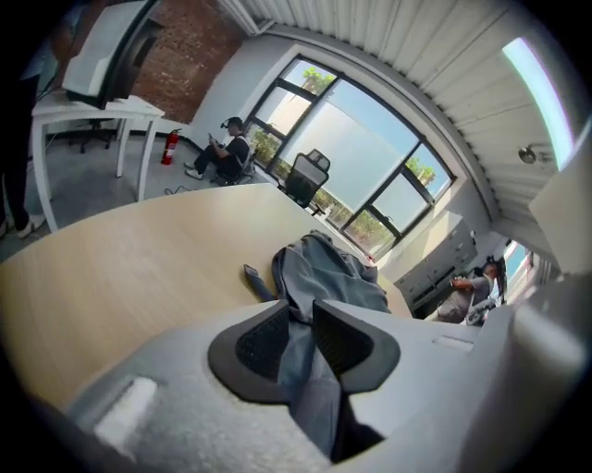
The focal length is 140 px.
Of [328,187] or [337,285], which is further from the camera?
[328,187]

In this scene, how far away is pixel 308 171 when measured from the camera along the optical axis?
1644mm

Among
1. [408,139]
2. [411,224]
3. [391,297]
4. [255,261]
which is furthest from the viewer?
[411,224]

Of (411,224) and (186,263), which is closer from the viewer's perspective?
(186,263)

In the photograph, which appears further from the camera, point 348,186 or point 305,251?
point 348,186

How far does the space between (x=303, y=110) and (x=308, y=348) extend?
274.5 cm

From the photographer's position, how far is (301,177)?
165.2cm

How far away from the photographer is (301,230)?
473 millimetres

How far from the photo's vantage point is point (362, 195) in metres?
2.119

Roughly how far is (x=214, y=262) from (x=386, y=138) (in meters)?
2.634

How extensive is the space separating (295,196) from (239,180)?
85.9cm

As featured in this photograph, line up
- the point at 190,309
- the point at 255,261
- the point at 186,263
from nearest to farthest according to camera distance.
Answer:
1. the point at 190,309
2. the point at 186,263
3. the point at 255,261

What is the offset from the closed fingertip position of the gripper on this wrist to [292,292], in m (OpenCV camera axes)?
(-0.016, 0.040, 0.100)

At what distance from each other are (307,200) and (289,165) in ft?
2.856

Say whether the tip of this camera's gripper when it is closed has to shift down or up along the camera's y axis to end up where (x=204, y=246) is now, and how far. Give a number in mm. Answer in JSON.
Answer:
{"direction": "up", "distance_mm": 32}

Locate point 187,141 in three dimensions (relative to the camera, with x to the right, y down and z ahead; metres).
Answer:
(-2.287, -1.898, 2.122)

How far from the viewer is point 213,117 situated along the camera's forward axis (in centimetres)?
186.5

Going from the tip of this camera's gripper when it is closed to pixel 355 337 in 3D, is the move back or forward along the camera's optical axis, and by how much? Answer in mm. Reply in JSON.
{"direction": "back", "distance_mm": 46}

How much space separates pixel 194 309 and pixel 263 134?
2.783 m

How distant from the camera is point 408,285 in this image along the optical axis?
1.627m

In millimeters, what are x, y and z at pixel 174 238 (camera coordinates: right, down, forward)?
(-187, 8, 171)

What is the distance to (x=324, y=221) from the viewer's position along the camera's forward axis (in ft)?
7.350

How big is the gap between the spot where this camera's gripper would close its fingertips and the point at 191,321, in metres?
0.134

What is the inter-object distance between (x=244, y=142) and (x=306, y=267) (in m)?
1.862

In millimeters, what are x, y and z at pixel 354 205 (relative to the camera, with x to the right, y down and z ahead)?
(944, -464, 2205)

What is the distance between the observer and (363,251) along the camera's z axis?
94.89 inches

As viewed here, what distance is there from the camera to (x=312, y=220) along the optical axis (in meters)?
0.638
